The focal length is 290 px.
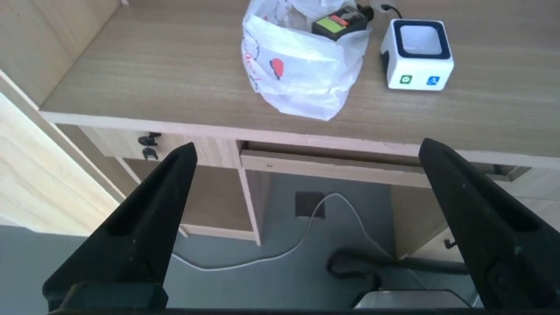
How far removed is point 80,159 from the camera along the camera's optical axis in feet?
1.868

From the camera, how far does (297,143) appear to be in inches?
17.64

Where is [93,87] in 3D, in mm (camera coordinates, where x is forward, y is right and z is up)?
(487, -312, 131)

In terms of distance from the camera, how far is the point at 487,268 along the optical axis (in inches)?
3.29

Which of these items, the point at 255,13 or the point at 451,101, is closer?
the point at 255,13

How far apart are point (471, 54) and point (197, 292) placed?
3.228ft

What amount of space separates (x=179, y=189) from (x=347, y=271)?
38.91 inches

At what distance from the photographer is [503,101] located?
478mm

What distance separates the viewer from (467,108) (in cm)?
46.7

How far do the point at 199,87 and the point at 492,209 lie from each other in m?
0.471

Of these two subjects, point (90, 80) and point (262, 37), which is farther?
point (90, 80)

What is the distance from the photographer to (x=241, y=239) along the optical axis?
104.9 cm

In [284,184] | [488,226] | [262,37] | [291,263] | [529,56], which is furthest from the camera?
[284,184]

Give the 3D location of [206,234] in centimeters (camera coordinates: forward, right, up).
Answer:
(103.6, -25.8, -24.9)

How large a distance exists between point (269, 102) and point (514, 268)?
41.9 cm

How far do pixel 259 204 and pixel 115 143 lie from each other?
1.499ft

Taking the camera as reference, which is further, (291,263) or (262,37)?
(291,263)

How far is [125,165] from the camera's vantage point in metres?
0.648

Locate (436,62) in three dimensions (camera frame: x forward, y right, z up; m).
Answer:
(0.446, 0.244, 0.158)

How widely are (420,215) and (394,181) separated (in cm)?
39.1

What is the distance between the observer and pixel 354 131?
43.7cm

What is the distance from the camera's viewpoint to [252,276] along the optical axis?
98.1 centimetres

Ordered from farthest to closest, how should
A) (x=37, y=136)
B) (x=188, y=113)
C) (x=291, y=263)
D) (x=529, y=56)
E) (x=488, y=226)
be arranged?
(x=291, y=263), (x=529, y=56), (x=37, y=136), (x=188, y=113), (x=488, y=226)
